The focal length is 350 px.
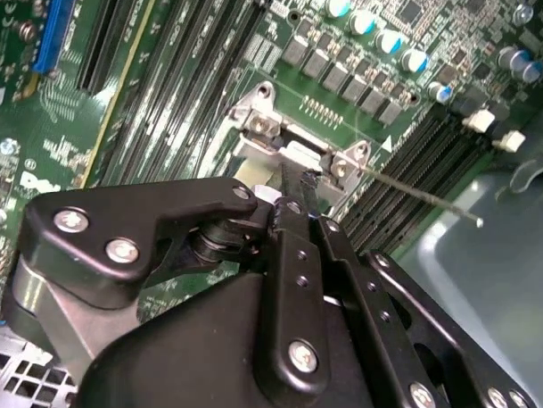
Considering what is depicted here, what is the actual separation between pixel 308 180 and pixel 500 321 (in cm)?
10.0

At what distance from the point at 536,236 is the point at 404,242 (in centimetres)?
6.5

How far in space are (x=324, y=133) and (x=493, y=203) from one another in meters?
0.09

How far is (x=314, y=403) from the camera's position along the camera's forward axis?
62 mm

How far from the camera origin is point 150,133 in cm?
16.4

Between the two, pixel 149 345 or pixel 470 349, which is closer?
pixel 149 345

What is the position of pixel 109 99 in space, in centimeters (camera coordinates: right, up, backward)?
(-7.4, 4.7, -15.8)

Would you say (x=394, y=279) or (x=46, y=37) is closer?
(x=394, y=279)

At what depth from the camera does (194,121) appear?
0.16 metres

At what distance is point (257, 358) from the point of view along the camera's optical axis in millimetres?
64

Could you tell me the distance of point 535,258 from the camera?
147 mm

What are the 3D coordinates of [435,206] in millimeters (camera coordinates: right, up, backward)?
(90, -1, -193)

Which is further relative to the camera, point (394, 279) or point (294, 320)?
point (394, 279)

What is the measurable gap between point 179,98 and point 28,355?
23.1cm

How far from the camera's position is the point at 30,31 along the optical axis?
0.402 ft

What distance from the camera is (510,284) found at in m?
0.15

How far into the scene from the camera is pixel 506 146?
0.16m

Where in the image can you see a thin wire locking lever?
(418, 192)
